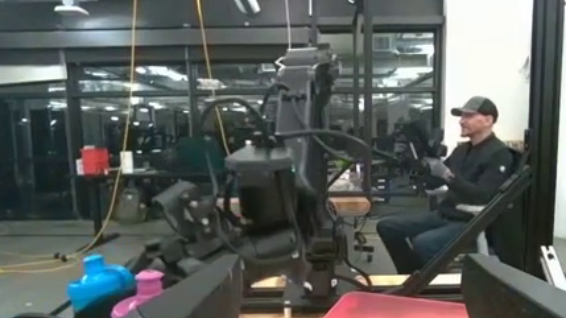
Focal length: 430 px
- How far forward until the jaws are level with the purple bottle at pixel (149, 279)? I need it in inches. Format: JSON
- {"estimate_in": 8.0}
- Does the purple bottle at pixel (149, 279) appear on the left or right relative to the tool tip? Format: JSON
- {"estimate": "left"}
